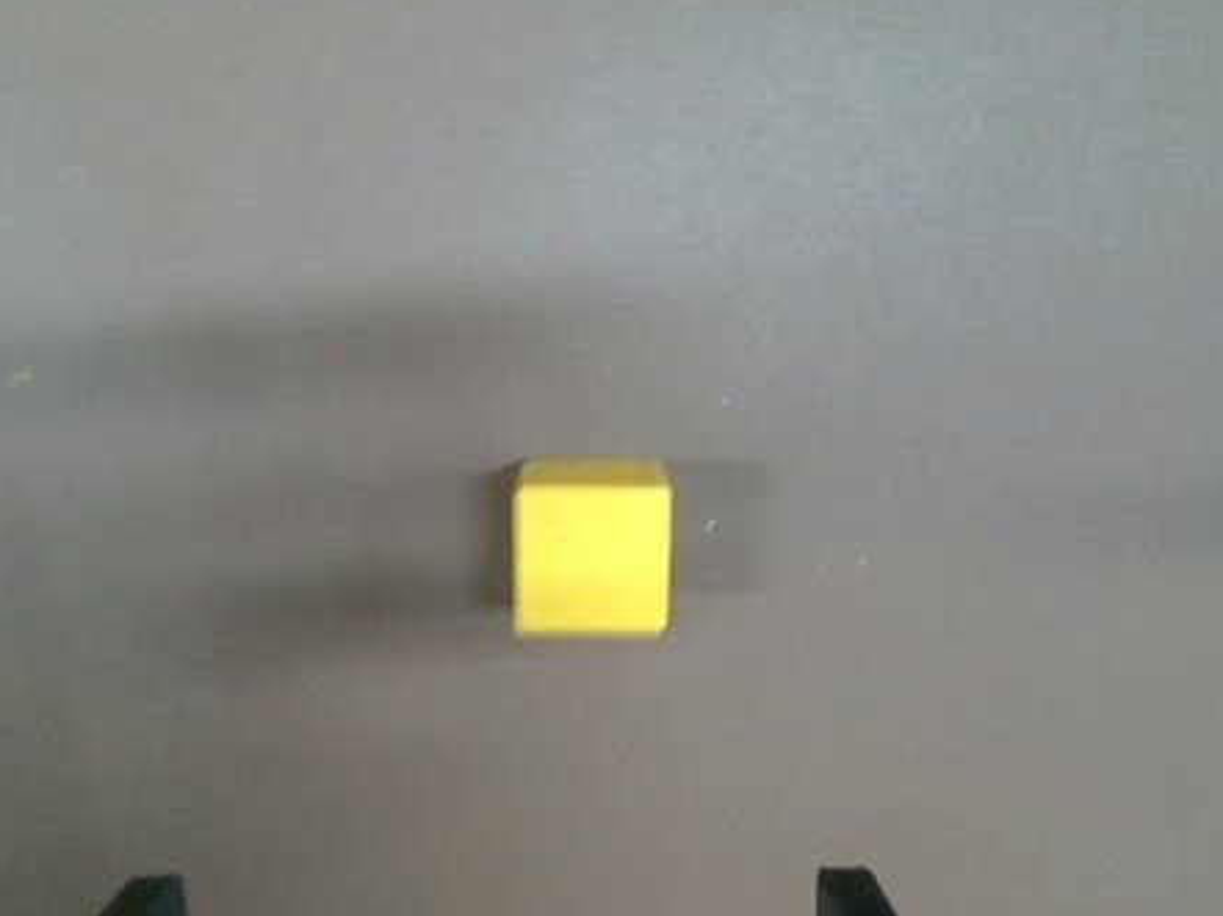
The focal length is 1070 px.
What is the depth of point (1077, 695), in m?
0.405
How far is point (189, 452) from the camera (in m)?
0.386
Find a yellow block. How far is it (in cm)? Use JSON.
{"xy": [587, 513], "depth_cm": 34.2}
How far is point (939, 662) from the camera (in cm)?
40.3
